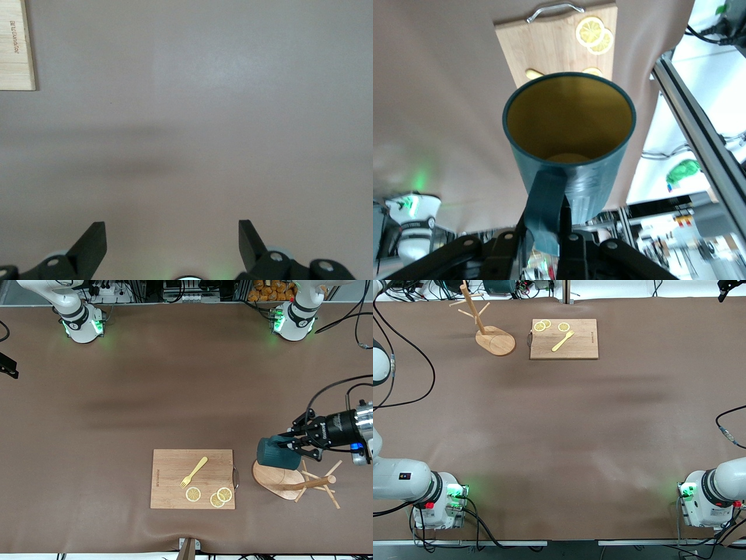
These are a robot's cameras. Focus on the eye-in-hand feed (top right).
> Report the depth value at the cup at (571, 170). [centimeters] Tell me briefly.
The camera is separated from the cup at (571, 170) by 11.6 centimeters.
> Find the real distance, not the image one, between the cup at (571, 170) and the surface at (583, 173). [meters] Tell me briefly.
The surface at (583, 173) lies at a distance from the cup at (571, 170) of about 0.008 meters.
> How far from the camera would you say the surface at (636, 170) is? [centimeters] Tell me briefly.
From where the picture was taken, the surface at (636, 170) is about 109.5 centimeters away.
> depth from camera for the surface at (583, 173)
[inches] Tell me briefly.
From the viewpoint of this photo, the surface at (583, 173) is 4.8 inches away.
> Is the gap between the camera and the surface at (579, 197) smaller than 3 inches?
no
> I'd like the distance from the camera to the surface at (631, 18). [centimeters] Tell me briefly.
In camera coordinates, the surface at (631, 18) has a depth of 45.9 centimeters.
